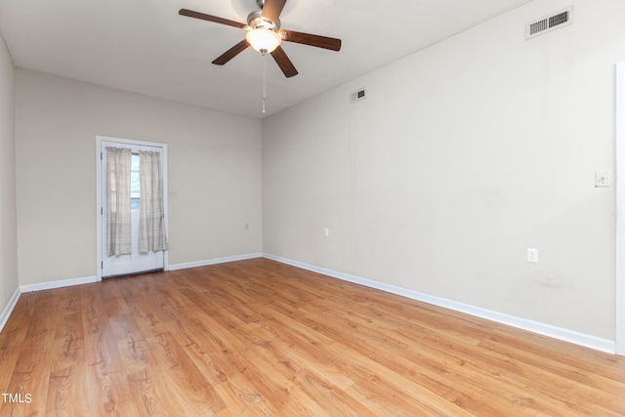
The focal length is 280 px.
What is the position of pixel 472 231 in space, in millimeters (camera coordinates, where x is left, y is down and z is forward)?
(-1623, 238, 2863)

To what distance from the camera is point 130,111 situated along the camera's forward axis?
174 inches

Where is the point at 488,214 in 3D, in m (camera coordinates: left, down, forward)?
(-1.72, 0.06, 2.75)

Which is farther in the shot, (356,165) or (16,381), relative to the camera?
(356,165)

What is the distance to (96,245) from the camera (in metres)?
4.16

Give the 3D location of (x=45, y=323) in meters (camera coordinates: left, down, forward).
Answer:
(2.57, 1.11, 2.71)

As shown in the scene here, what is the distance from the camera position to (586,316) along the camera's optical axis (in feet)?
7.34

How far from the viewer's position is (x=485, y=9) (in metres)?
2.55

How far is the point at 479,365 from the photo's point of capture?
199cm

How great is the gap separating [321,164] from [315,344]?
2897 millimetres

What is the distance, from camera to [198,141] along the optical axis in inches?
202

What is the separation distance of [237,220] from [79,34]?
3524 mm

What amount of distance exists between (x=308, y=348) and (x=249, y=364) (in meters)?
0.47

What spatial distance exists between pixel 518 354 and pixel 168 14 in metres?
4.09

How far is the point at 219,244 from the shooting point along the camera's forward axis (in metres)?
5.39

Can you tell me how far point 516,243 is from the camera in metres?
2.59

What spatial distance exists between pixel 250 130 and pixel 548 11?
4726mm

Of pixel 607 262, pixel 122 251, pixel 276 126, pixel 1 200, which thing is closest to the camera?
pixel 607 262

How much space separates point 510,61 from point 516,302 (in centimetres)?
221

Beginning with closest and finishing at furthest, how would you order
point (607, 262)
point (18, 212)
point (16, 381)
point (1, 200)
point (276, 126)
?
point (16, 381), point (607, 262), point (1, 200), point (18, 212), point (276, 126)

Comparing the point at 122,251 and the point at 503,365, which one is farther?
the point at 122,251

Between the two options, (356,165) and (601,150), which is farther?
(356,165)

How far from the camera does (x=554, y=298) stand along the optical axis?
238 cm
